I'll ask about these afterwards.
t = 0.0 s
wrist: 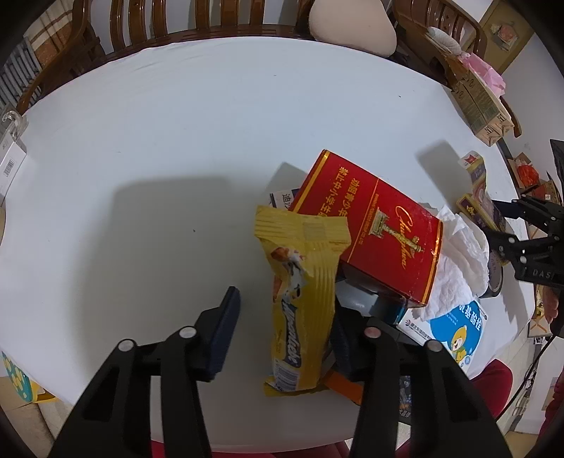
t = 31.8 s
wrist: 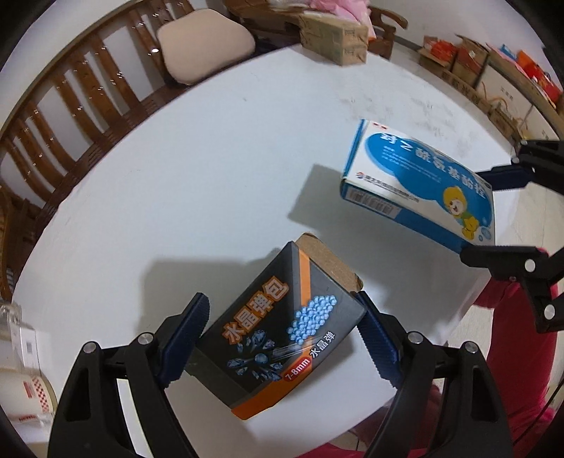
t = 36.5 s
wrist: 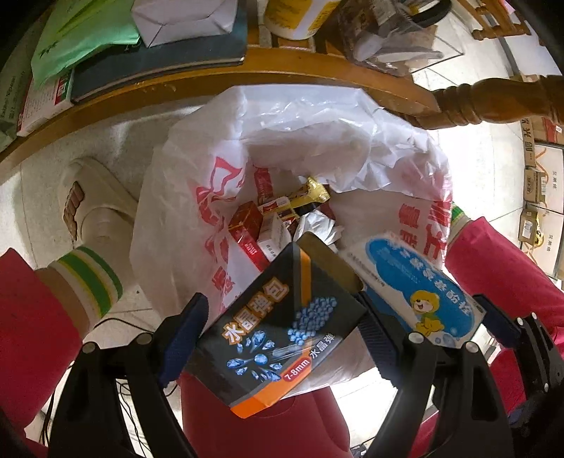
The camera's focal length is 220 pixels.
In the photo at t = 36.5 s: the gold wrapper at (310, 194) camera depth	271 millimeters
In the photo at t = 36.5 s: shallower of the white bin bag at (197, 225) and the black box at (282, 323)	the black box
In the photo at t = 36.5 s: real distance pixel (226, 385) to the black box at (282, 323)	44 millimeters
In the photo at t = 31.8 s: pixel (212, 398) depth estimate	132 millimeters
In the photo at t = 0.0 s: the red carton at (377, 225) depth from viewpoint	100 millimeters
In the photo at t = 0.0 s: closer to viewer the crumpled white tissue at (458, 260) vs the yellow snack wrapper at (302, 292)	the yellow snack wrapper
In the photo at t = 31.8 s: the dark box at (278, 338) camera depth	89 millimeters
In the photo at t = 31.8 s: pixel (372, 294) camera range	148 millimeters
